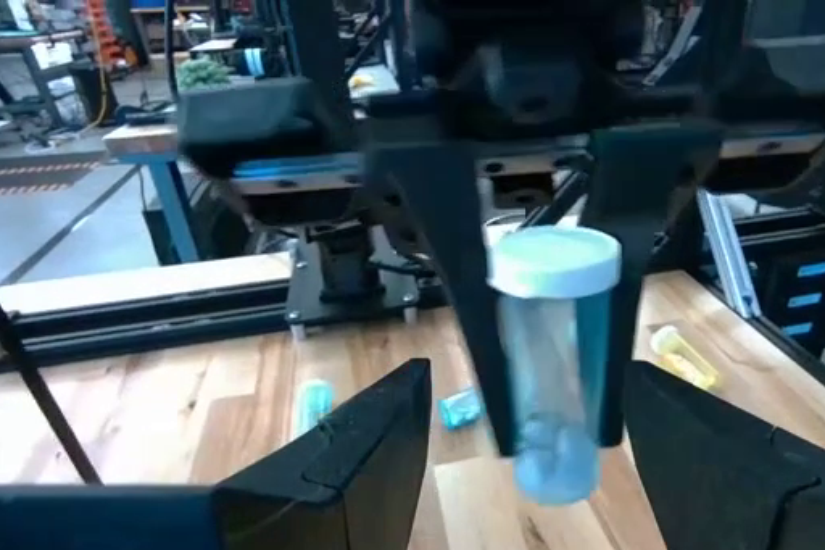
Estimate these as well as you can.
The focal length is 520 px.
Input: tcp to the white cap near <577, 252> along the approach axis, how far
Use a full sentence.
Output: Only counting the approach direction, the white cap near <577, 252> is forward of the fingertip plane by 1.5 centimetres.
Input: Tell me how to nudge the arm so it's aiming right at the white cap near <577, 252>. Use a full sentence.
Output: You point straight at the white cap near <577, 252> after moving 0.9 centimetres right and 2.5 centimetres up.
